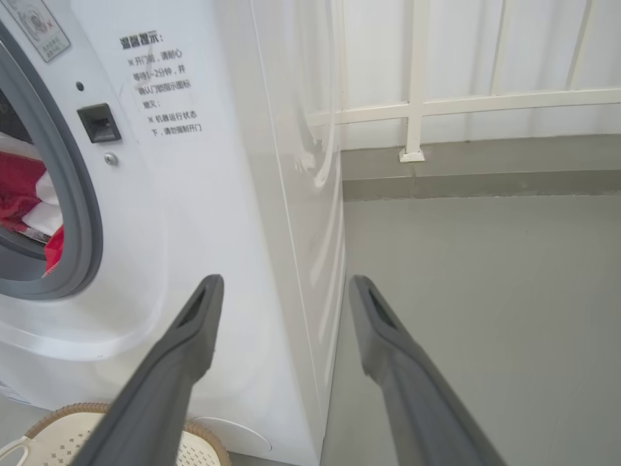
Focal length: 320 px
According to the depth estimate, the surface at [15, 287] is 31.5 centimeters from the camera.
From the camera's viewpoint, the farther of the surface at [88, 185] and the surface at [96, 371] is the surface at [96, 371].
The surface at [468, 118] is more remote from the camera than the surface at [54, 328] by 82.2 centimeters.
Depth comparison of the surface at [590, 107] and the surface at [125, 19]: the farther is the surface at [590, 107].
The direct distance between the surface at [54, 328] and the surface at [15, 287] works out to 6.6 centimeters.
